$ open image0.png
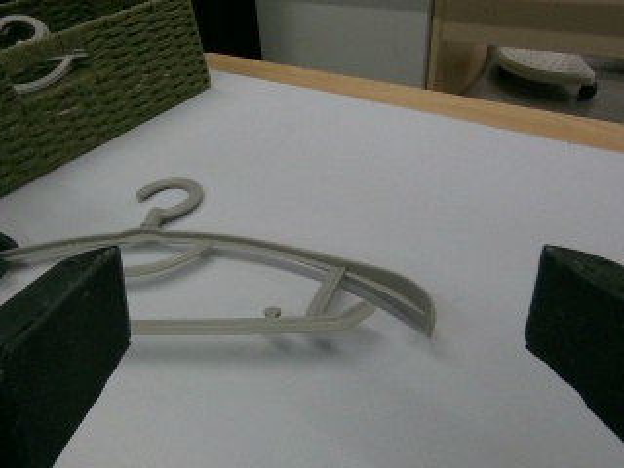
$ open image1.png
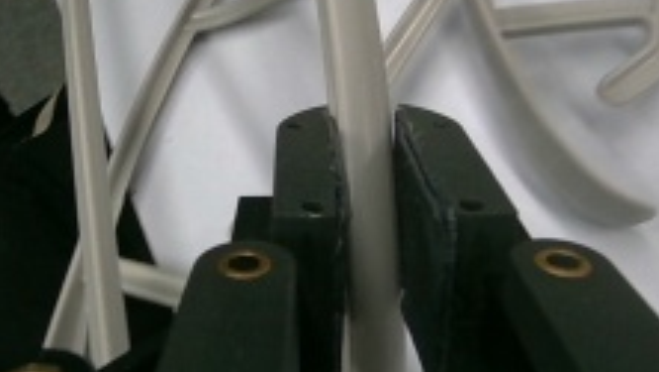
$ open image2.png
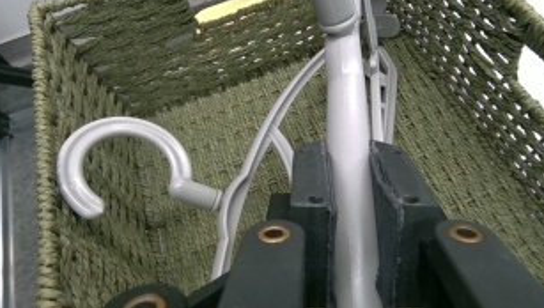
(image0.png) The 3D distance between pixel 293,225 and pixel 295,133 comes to 14.9 centimetres.
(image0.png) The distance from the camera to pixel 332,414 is 22.1 centimetres.
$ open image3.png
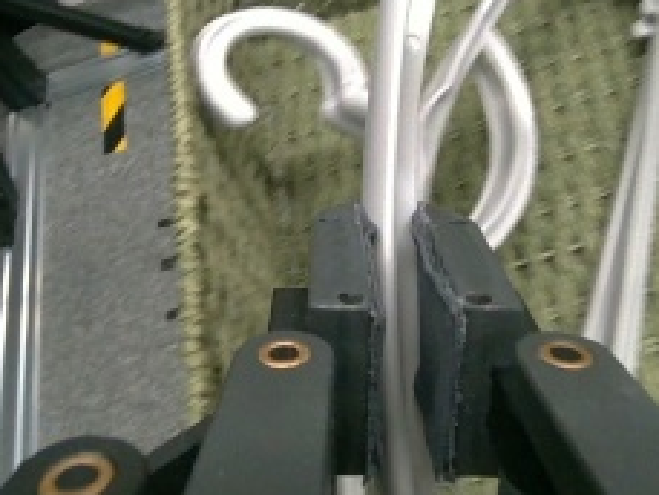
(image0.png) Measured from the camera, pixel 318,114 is 47.6 centimetres away.
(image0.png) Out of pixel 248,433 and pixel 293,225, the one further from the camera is pixel 293,225.
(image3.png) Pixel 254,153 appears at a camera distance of 30.0 centimetres.
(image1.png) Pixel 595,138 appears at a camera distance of 20.0 centimetres.
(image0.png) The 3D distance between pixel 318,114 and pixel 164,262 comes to 25.6 centimetres.
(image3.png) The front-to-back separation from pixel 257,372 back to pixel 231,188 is 15.5 centimetres.
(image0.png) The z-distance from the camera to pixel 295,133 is 44.8 centimetres.
